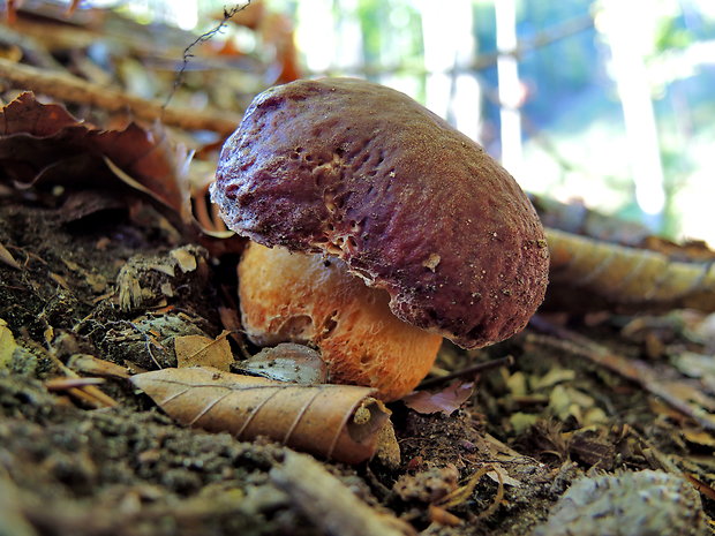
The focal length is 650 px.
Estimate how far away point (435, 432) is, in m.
0.16
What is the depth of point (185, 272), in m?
0.17
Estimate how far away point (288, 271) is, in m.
0.16
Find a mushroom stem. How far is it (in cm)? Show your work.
Location: (331, 319)
Opposite edges: (239, 266), (426, 372)
Apparent span = sqrt((426 - 239)**2 + (372 - 266)**2) = 215 px
Physical span ~ 5.2 cm
Depth = focal length * physical span / apparent span = 650 * 5.2 / 215 = 15.7 cm
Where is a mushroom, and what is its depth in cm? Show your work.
Location: (375, 231)
Opposite edges: (234, 134), (518, 330)
Apparent span = sqrt((518 - 234)**2 + (330 - 134)**2) = 345 px
Physical span ~ 7.5 cm
Depth = focal length * physical span / apparent span = 650 * 7.5 / 345 = 14.1 cm
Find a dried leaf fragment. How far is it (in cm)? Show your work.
Location: (272, 409)
Opposite edges: (132, 382), (388, 423)
Apparent span = sqrt((388 - 132)**2 + (423 - 382)**2) = 259 px
Physical span ~ 5.2 cm
Depth = focal length * physical span / apparent span = 650 * 5.2 / 259 = 13.1 cm
